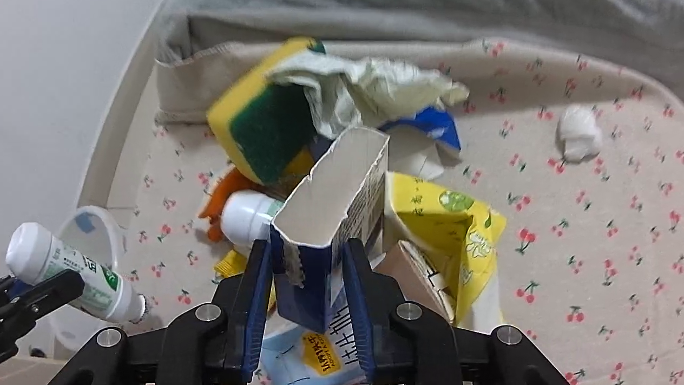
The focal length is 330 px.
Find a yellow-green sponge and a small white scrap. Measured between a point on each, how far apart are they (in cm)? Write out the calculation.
Yellow-green sponge: at (262, 122), depth ≈ 18.8 cm
Small white scrap: at (581, 134), depth ≈ 18.4 cm
Gap across the image ≈ 22.7 cm
Depth gap = 18.8 − 18.4 = 0.4 cm
Straight-line distance = √(gap across the image² + depth gap²) = √(22.7² + 0.4²) = 22.7 cm
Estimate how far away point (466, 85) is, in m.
0.25
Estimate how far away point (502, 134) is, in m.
0.23
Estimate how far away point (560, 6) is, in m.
0.18
